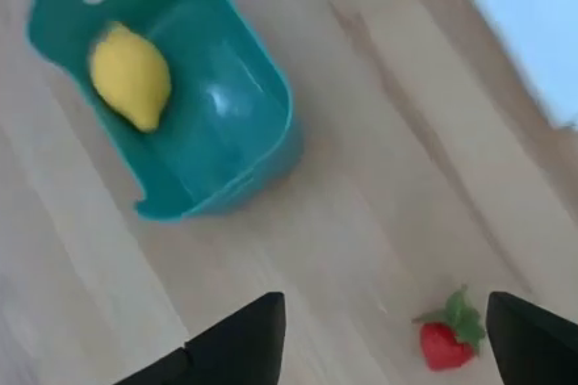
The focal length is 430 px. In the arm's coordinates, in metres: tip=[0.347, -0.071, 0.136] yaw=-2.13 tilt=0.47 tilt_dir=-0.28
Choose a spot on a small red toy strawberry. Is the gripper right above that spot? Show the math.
Small red toy strawberry: at (451, 334)
Going straight down, the gripper lands at: (403, 296)
Gap right in the image ≈ 0.025 m
Gap up in the image ≈ -0.017 m
Image right, in the arm's axes = (cos(yaw), sin(yaw)) = (cos(-2.13), sin(-2.13)) = (-0.531, -0.848)
Image up, in the arm's axes = (-sin(yaw), cos(yaw)) = (0.848, -0.531)
Move = gap right * image right + gap up * image up = 0.025 * (-0.531, -0.848) + (-0.017) * (0.848, -0.531) = (-0.028, -0.012) m
Target = tip + move = (0.347, -0.071) + (-0.028, -0.012) = (0.319, -0.083) m
Length of the move = sqrt((-0.028)^2 + (-0.012)^2) = 0.030 m
Lined up (within 0.02 m)? 0.030 >= 0.02, so no
